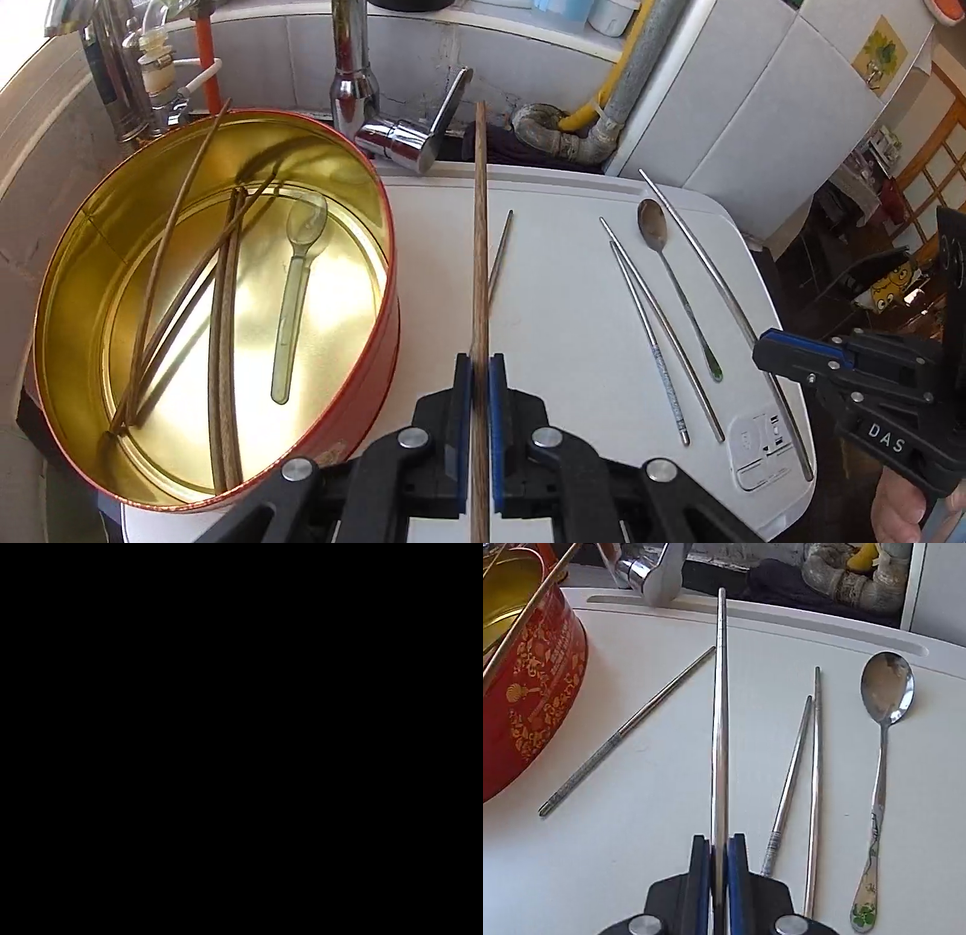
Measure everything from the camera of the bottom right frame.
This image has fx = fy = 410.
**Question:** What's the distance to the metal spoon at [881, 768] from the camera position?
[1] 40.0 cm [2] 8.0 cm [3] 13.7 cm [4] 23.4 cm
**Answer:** [4]

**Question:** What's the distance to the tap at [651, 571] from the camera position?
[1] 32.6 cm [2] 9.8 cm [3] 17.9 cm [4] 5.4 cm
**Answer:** [1]

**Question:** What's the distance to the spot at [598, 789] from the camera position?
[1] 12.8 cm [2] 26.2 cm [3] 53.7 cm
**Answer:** [2]

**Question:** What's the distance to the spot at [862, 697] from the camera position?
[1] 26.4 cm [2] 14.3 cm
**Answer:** [1]

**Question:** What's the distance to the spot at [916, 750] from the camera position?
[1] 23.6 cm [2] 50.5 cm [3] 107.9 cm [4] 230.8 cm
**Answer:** [1]

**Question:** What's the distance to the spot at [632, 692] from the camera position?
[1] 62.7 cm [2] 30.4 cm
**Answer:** [2]

